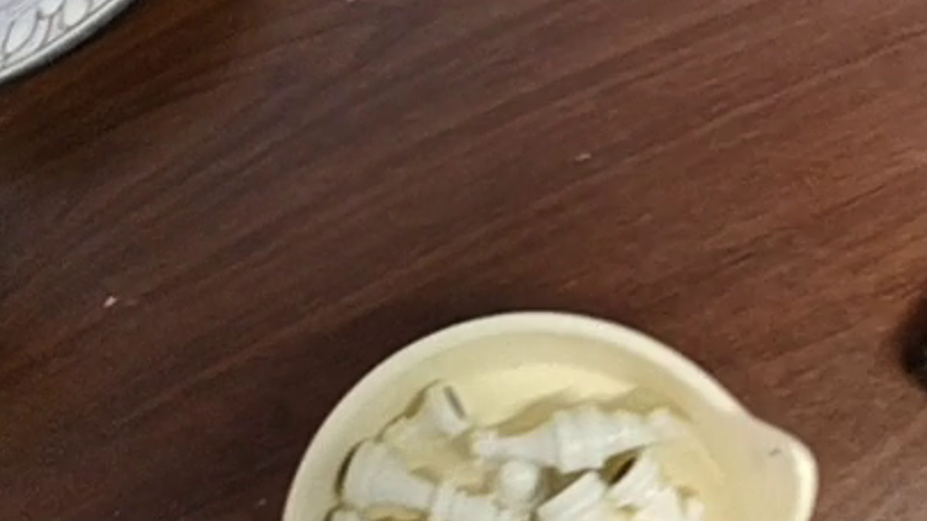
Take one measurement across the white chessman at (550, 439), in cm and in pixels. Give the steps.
Real size ≈ 5.0 cm
Opposite edges: (473, 439), (664, 439)
Size in pixels = 664 − 473 = 191 px
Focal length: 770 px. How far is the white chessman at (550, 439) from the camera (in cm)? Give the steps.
Distance = focal length × real size ÷ size in pixels = 770 × 5.0 ÷ 191 = 20.2 cm
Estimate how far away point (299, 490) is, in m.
0.180
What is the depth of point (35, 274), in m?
0.238
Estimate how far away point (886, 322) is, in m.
0.234
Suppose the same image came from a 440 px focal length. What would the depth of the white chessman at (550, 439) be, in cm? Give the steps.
Distance = focal length × real size ÷ size in pixels = 440 × 5.0 ÷ 191 = 11.5 cm
